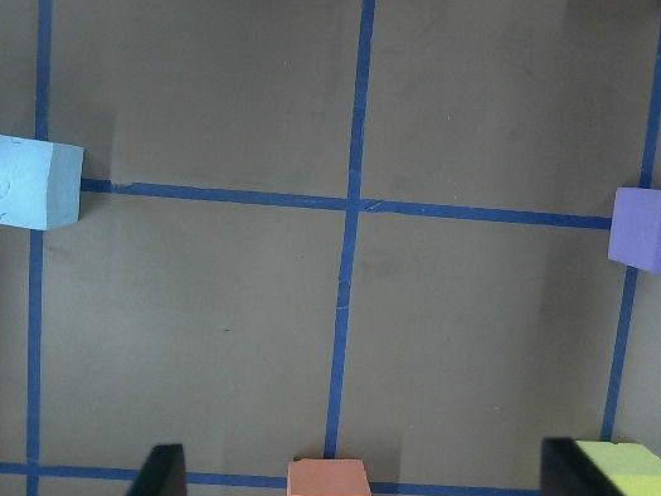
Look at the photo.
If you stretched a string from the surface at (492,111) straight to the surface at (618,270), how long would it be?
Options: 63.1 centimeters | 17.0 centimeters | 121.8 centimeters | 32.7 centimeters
17.0 centimeters
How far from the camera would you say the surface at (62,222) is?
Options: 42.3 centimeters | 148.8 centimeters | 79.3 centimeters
42.3 centimeters
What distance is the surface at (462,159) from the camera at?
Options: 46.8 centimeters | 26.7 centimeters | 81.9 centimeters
46.8 centimeters
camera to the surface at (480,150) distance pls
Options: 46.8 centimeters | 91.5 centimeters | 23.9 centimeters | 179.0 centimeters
46.8 centimeters
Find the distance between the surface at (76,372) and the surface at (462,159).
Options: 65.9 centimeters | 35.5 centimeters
35.5 centimeters
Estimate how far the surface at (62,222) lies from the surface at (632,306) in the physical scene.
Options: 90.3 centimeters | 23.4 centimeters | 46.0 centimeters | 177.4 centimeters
46.0 centimeters
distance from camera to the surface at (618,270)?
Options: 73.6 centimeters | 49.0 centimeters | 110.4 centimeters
49.0 centimeters
